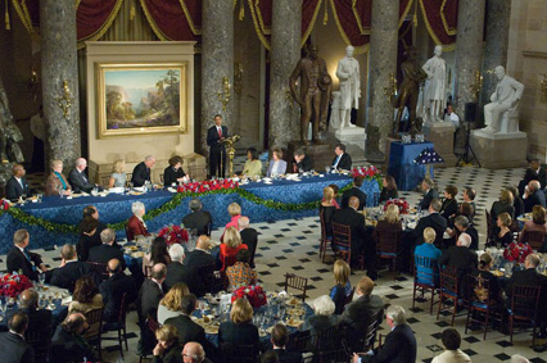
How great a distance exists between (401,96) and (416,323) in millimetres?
9197

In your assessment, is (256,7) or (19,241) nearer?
(19,241)

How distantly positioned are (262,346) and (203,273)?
1.86 meters

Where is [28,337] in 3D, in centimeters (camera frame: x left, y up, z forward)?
(228, -146, 796)

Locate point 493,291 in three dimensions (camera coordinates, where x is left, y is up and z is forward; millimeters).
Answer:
(-2649, -1331, 9884)

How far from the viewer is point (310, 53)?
56.8 feet

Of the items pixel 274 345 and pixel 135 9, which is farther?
pixel 135 9

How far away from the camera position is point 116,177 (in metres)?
13.9

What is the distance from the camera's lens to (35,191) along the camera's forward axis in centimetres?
1621

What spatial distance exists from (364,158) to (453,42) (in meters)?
4.12

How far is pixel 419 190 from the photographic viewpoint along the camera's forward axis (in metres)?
17.2

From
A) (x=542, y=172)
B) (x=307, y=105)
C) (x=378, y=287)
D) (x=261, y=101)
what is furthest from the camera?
(x=261, y=101)

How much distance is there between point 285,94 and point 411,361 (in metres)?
10.8

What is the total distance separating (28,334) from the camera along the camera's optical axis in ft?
26.1

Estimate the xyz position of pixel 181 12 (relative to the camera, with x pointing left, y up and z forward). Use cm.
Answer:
(186, 344, 1703)

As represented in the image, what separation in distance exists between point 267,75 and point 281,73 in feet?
9.94

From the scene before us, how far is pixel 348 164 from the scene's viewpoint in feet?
50.7

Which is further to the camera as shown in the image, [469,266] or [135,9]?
[135,9]

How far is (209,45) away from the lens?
17.0 metres

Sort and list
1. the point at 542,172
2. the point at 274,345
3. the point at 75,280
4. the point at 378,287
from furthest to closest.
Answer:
the point at 542,172
the point at 378,287
the point at 75,280
the point at 274,345

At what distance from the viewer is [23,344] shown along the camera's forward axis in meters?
7.21

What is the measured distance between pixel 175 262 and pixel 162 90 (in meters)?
8.68

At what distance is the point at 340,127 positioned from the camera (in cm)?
1874
